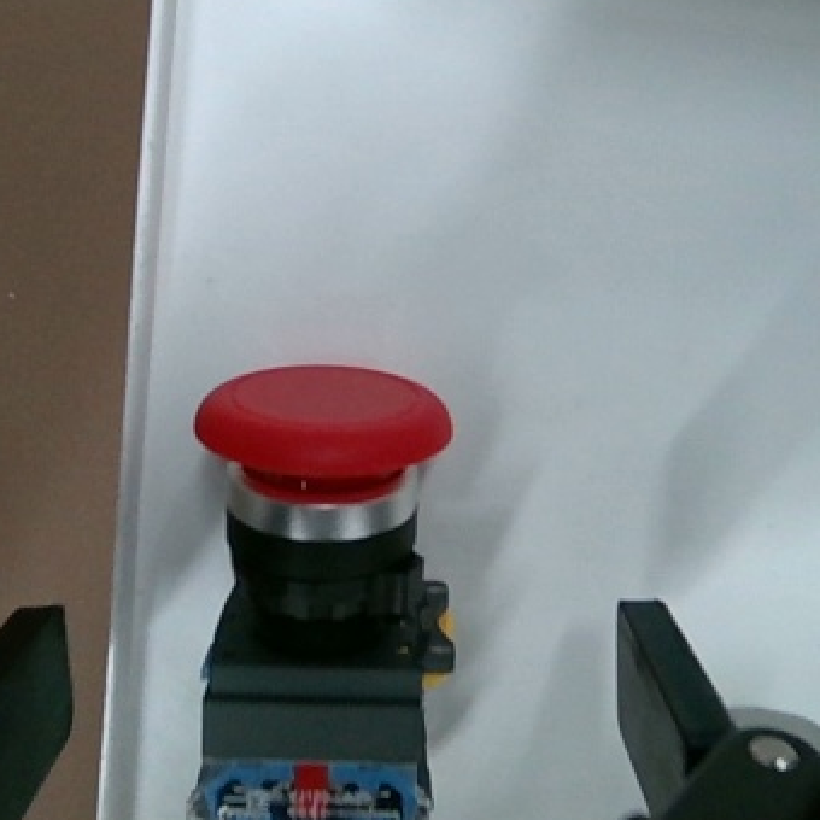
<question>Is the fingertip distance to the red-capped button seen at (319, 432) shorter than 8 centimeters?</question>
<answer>yes</answer>
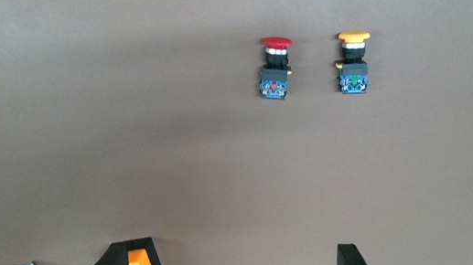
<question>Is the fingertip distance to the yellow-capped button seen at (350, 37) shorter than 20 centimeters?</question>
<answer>no</answer>
